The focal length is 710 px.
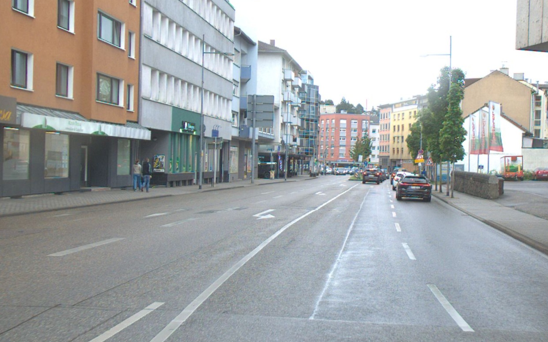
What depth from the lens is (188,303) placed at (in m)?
8.39

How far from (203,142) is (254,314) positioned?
135 ft

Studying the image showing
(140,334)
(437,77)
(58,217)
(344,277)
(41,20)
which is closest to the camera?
(140,334)

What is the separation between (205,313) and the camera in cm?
770

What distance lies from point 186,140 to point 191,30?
7.35 metres

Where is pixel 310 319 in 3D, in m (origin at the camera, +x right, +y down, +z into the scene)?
(0.39, 1.54, 7.73)

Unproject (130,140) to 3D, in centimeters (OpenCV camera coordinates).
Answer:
(-746, -154, 3790)

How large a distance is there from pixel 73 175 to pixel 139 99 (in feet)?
29.1

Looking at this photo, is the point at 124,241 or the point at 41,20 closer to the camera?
the point at 124,241

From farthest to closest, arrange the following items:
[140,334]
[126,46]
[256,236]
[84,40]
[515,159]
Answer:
[515,159] > [126,46] > [84,40] > [256,236] > [140,334]

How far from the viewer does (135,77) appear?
131ft

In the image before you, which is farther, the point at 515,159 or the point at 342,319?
the point at 515,159

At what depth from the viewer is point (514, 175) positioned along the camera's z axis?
7799 centimetres

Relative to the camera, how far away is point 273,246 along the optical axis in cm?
1436

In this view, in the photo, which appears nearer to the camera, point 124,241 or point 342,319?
point 342,319

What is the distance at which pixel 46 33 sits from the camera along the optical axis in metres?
29.9

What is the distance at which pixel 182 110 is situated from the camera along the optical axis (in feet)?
160

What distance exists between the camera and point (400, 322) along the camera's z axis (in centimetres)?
758

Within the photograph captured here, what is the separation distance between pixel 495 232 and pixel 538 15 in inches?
236

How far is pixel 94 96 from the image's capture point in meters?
33.4

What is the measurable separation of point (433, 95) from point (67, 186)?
2757 cm

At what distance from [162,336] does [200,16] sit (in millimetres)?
48073

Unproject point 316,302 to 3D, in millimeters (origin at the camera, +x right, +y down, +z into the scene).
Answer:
(516, 1523, 8666)
